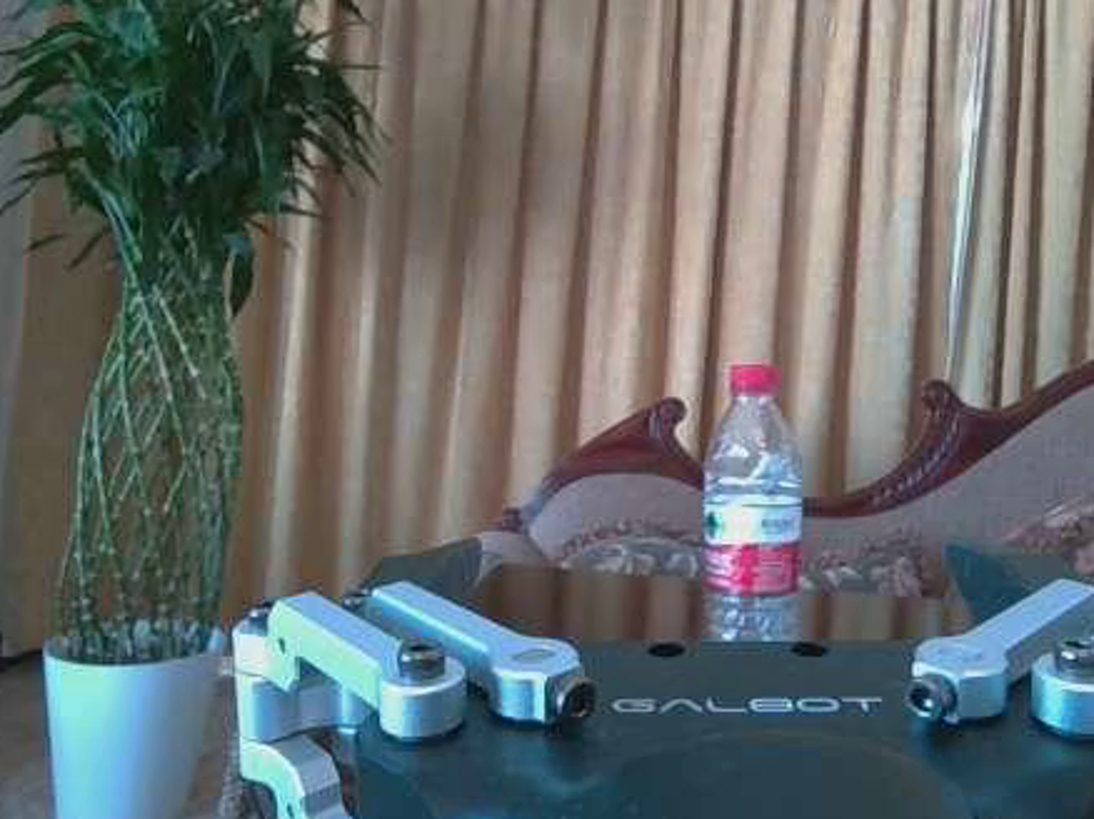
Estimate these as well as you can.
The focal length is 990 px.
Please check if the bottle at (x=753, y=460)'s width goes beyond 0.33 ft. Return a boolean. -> False
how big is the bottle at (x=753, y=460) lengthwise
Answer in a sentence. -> I make the bottle at (x=753, y=460) about 0.5 ft.
